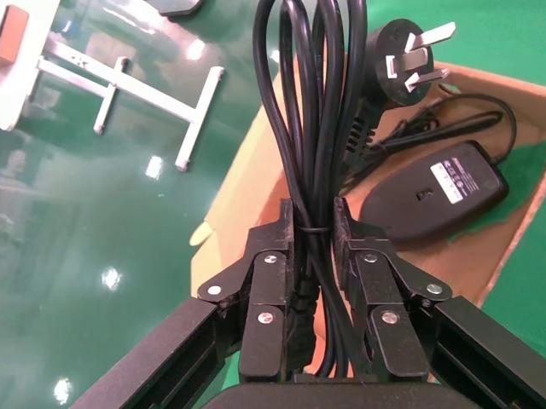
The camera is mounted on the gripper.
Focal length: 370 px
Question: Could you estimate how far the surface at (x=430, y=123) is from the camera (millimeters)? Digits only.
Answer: 303

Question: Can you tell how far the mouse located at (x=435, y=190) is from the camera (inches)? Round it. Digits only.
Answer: 11

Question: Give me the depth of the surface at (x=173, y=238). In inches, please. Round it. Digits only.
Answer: 62

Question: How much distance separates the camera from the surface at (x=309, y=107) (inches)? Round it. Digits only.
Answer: 6

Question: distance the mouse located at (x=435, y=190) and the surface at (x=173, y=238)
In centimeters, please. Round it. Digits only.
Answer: 141

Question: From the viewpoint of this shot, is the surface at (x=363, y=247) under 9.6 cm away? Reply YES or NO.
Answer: NO.

